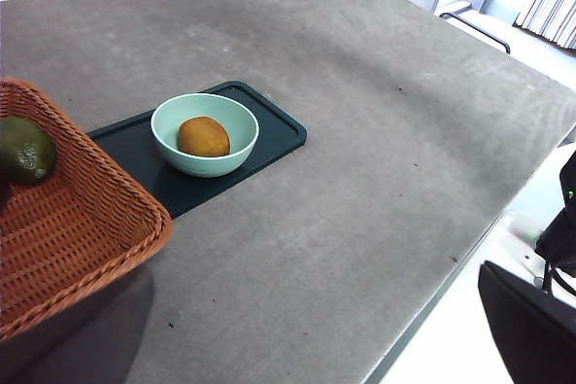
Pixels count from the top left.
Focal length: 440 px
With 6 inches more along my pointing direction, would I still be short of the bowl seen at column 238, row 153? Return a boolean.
true
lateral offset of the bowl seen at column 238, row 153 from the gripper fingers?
From here, 9.1 centimetres to the left.
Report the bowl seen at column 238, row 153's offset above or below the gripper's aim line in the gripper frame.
It's 8.5 centimetres down.
